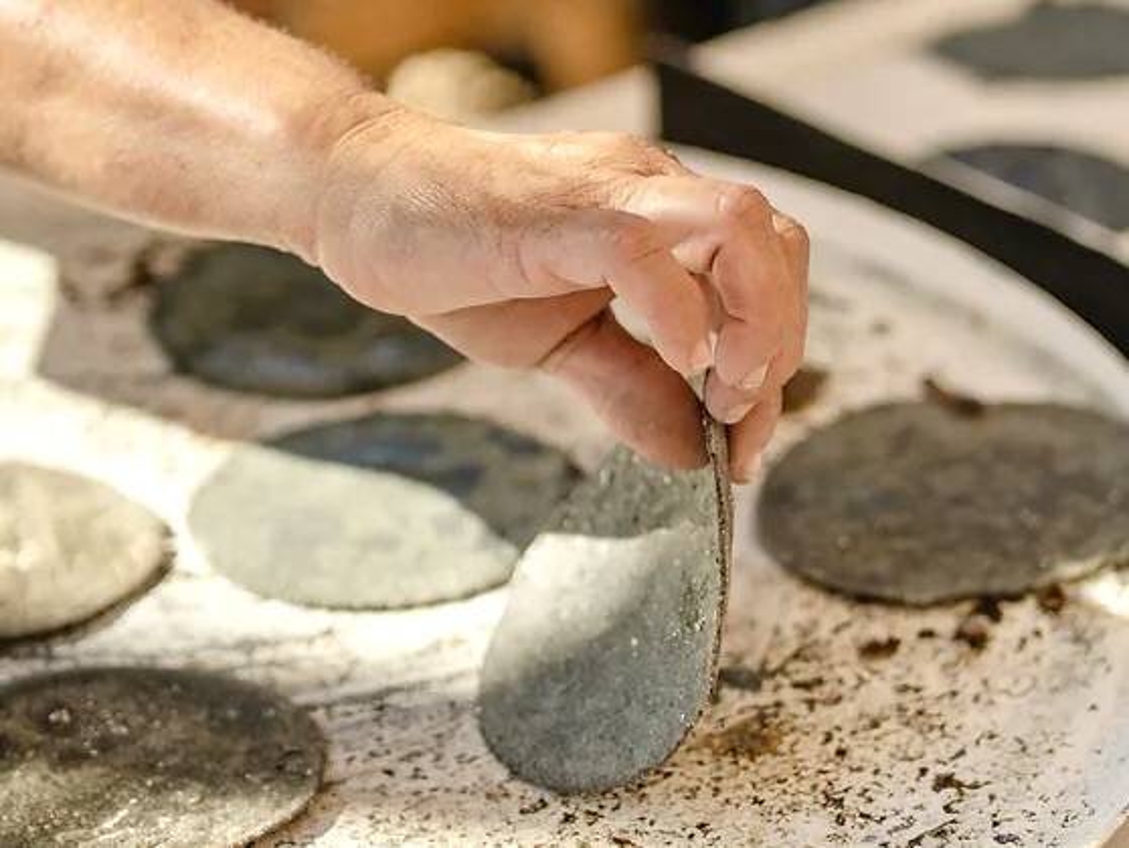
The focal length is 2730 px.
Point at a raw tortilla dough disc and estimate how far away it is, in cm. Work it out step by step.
Pixel: (379, 509)
Edges: (193, 529), (573, 484)
Apparent size = sqrt((573 - 193)^2 + (529 - 484)^2) = 383 px
True size ≈ 12.8 cm
Distance = focal length * true size / apparent size = 2730 * 12.8 / 383 = 91.2 cm
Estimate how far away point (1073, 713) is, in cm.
82.2
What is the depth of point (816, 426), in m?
0.965
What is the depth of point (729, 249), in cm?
76.2
